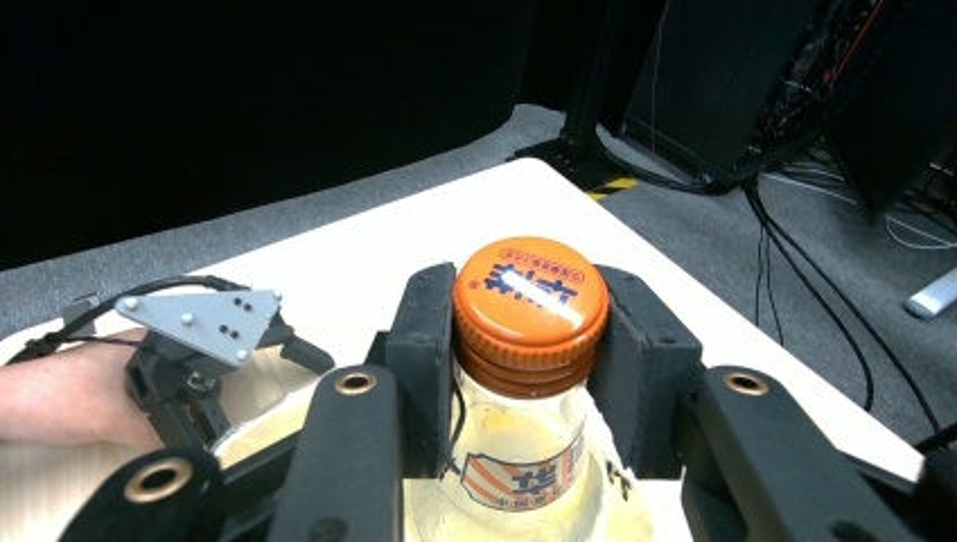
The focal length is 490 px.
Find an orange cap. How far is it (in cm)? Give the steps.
Pixel: (529, 292)
Edges: (457, 317), (606, 317)
Size in the image = 606 - 457 = 149 px
True size ≈ 2.6 cm
Distance = focal length * true size / size in the image = 490 * 2.6 / 149 = 8.6 cm
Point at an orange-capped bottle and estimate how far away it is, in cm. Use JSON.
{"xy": [506, 416], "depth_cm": 9.0}
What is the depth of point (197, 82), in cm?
102.0
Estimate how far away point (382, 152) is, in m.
1.403
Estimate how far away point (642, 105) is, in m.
1.748
